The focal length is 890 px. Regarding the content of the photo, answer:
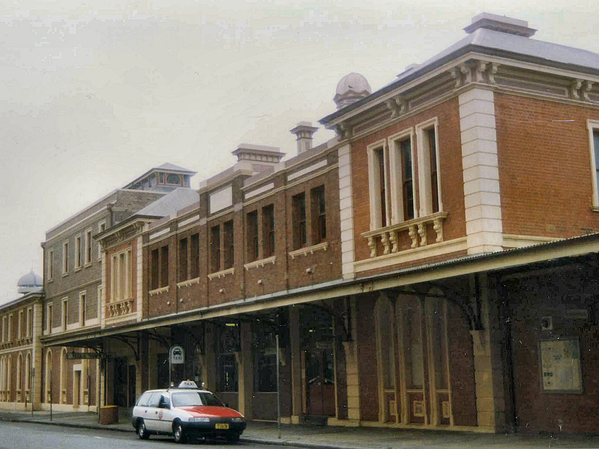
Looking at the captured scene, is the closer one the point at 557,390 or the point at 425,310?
the point at 557,390

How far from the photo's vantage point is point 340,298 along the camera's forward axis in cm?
2364

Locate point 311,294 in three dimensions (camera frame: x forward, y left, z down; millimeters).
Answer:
(21441, -291, 1678)

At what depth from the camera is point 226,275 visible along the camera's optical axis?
3035 cm

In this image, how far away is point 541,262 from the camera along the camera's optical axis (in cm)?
1529

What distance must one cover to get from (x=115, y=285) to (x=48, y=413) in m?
10.1

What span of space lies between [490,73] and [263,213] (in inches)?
422

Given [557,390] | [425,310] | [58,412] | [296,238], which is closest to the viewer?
[557,390]

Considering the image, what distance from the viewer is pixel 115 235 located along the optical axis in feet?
133

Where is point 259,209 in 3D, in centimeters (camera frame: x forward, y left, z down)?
(2832, 126, -47)

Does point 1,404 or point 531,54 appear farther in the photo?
point 1,404

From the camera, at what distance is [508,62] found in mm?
19420

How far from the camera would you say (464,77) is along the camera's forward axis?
19.5m

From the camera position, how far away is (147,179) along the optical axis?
47767mm

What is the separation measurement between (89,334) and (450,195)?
64.4ft

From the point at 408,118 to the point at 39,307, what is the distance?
38122 millimetres

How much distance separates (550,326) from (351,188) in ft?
24.1

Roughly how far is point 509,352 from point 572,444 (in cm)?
312

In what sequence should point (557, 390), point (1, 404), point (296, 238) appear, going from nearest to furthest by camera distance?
point (557, 390), point (296, 238), point (1, 404)

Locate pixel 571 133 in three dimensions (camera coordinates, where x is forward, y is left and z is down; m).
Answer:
(20.42, -6.23, -2.08)

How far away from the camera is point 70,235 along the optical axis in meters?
49.1

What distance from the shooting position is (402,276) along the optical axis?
1830 centimetres
